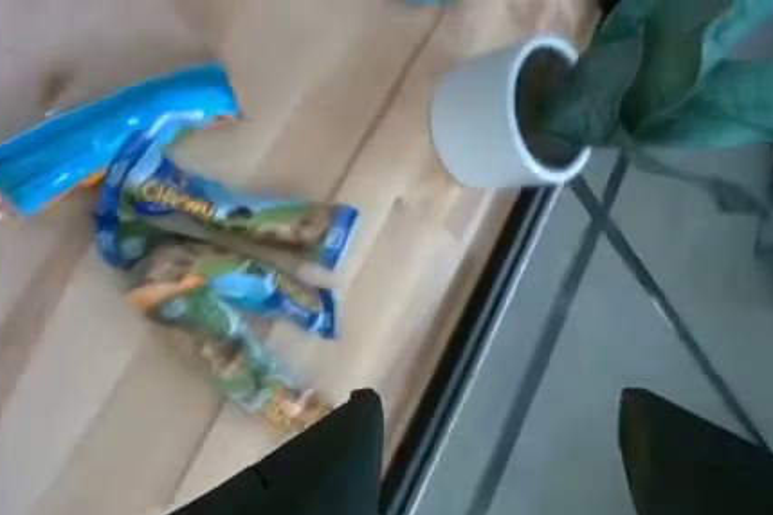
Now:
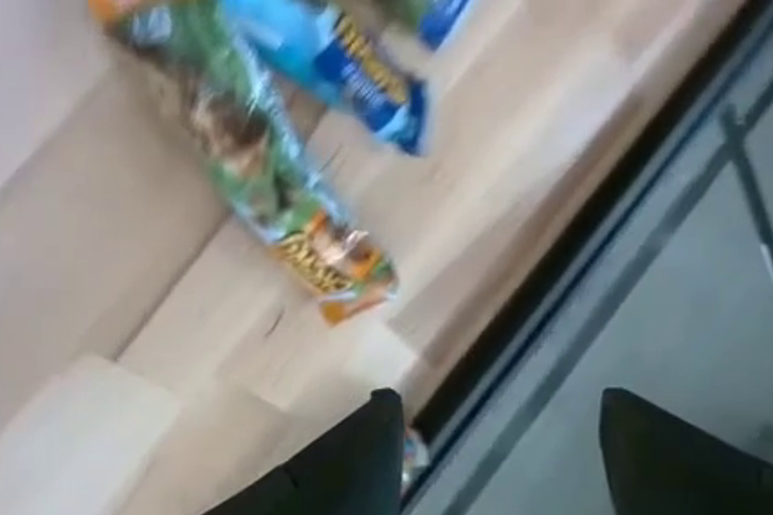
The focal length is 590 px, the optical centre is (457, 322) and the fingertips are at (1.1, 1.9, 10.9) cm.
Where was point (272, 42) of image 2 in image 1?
[237, 295]
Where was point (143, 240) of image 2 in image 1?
[175, 429]
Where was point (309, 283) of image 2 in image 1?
[281, 431]
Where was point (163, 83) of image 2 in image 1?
[181, 336]
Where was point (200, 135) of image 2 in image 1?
[206, 360]
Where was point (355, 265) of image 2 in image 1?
[309, 413]
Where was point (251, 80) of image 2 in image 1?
[230, 321]
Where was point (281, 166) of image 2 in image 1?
[254, 364]
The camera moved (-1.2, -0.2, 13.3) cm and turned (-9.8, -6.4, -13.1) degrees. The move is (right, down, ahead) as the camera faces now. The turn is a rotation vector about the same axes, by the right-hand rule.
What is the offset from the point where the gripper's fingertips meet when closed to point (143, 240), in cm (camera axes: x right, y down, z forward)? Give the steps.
Same point in image 1: (175, 429)
Lens distortion: small
Corrected for the turn = (175, 429) rotated by (9.8, 6.4, 13.1) degrees = (249, 270)
Parallax in x = 249 - 143 = 106 px
Pixels from centre = 249 - 457 = -208 px
Depth = (focal length · move right - pixels from centre · move ahead) / parallax = (590 · (-1.2) - (-208) · 13.3) / 106 = (-708 - (-2766.4)) / 106 = 2058.4 / 106 = 19.4 cm
Right of the camera = (x - centre x) · depth / focal length = (143 - 457) · 19.4 / 590 = -10.3 cm
Down from the camera = (y - centre y) · depth / focal length = (240 - 322) · 19.4 / 590 = -2.7 cm
From the fingertips = (right, down, depth) - fingertips = (-10.3, -2.7, 19.4) - (1.1, 1.9, 10.9) = (-11.4, -4.6, 8.5) cm
Is that point where the fingertips would close? no
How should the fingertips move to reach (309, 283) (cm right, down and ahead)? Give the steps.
Same point in image 1: (281, 431)
Lens distortion: small
Corrected for the turn = (281, 431) rotated by (9.8, 6.4, 13.1) degrees = (344, 295)
Parallax in x = 344 - 309 = 35 px
Pixels from centre = 344 - 457 = -113 px
Depth = (focal length · move right - pixels from centre · move ahead) / parallax = (590 · (-1.2) - (-113) · 13.3) / 35 = (-708 - (-1502.9)) / 35 = 794.9 / 35 = 22.7 cm
Right of the camera = (x - centre x) · depth / focal length = (309 - 457) · 22.7 / 590 = -5.7 cm
Down from the camera = (y - centre y) · depth / focal length = (283 - 322) · 22.7 / 590 = -1.5 cm
From the fingertips = (right, down, depth) - fingertips = (-5.7, -1.5, 22.7) - (1.1, 1.9, 10.9) = (-6.8, -3.4, 11.8) cm
Is that point where the fingertips would close? no
